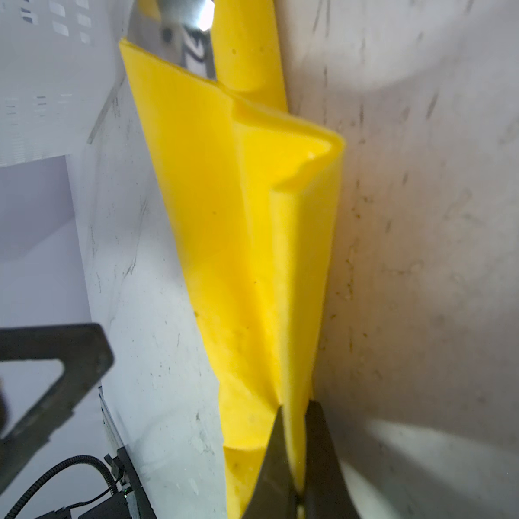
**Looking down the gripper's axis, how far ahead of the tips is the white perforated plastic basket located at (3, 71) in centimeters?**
About 12.8 centimeters along the axis.

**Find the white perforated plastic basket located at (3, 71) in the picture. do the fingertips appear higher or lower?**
The fingertips are lower in the picture.

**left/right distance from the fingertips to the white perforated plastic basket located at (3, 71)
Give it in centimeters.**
From here, 16.2 centimeters to the left.

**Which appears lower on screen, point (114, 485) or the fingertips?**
Point (114, 485) is lower in the photo.

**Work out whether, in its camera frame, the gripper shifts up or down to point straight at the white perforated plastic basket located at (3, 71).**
Move the hand up.

